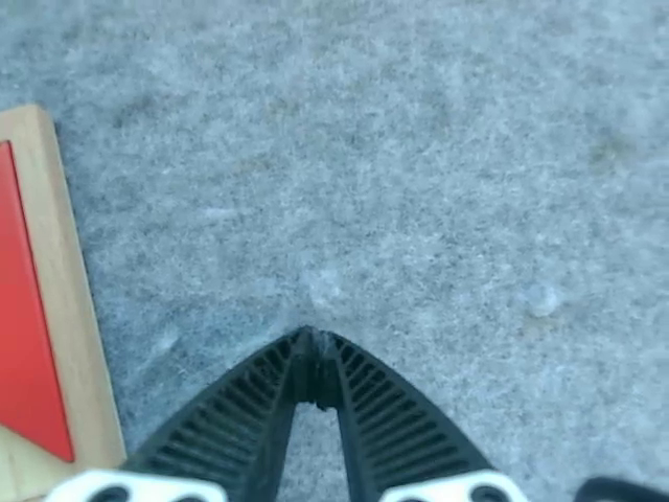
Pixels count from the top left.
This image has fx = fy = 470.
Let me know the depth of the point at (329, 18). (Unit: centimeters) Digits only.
16.3
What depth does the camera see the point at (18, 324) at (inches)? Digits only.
5.3
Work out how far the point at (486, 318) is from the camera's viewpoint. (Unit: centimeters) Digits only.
14.4
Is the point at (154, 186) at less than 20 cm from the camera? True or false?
true
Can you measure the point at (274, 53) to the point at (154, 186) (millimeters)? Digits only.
59
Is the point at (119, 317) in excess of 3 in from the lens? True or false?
true
